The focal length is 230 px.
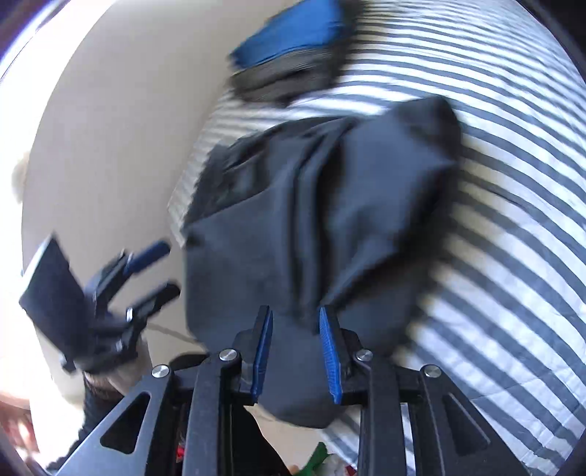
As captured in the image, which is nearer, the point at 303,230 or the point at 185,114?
the point at 303,230

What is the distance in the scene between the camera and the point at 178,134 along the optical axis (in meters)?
0.46

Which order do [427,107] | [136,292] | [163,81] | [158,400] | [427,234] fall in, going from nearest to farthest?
[158,400] → [427,107] → [427,234] → [163,81] → [136,292]

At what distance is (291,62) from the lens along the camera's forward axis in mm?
232

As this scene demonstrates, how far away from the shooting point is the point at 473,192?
109 mm

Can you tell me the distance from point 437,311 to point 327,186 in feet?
0.37

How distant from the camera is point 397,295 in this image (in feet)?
0.43

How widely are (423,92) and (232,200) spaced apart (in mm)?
217

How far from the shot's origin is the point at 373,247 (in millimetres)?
125

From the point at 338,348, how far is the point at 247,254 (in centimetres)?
12.9

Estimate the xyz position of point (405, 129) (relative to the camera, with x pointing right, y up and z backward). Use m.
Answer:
(0.062, 0.068, -0.099)

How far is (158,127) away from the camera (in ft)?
1.38

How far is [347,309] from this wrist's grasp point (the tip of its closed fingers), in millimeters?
38

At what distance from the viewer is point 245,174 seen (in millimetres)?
218

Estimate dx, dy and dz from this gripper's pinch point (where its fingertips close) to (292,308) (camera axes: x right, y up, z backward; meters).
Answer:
(-0.002, -0.006, -0.039)

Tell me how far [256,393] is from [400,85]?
24.2 centimetres

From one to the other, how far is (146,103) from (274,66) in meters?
0.36

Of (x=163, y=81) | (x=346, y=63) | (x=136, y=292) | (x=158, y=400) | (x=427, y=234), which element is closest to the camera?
(x=158, y=400)

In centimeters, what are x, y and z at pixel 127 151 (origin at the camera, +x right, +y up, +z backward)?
(-39.5, 24.2, -39.0)

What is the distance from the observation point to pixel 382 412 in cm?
4.5

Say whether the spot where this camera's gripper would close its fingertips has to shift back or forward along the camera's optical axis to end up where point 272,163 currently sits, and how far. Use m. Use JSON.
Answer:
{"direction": "forward", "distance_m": 0.072}

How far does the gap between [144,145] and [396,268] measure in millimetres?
578

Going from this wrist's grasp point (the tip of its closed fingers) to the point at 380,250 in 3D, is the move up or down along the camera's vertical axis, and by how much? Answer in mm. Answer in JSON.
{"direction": "up", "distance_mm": 38}

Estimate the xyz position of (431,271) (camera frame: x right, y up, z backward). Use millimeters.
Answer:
(92, -12, -128)

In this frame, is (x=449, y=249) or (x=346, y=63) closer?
(x=449, y=249)

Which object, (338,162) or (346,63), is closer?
(338,162)

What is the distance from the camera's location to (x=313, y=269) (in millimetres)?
151
